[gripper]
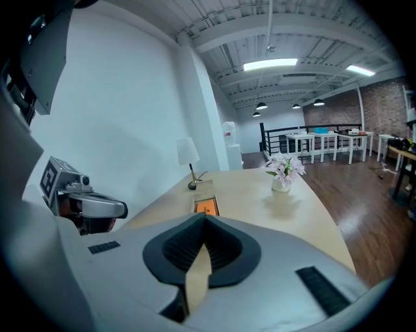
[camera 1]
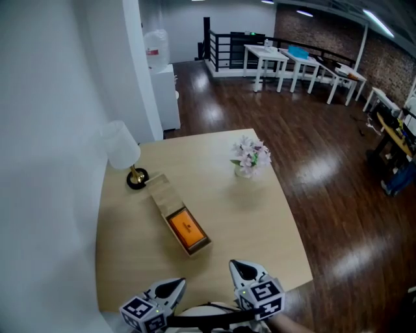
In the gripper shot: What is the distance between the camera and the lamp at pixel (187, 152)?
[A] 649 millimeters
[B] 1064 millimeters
A
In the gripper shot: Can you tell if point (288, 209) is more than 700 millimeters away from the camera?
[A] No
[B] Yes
A
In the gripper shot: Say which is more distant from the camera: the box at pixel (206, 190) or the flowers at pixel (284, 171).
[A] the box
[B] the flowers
A
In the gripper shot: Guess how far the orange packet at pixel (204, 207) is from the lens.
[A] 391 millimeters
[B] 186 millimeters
A
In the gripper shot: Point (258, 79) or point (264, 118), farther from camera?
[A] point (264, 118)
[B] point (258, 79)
A
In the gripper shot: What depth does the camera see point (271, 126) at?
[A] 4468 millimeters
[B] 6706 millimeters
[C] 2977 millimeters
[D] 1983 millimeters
A
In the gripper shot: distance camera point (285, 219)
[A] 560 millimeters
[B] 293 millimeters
B
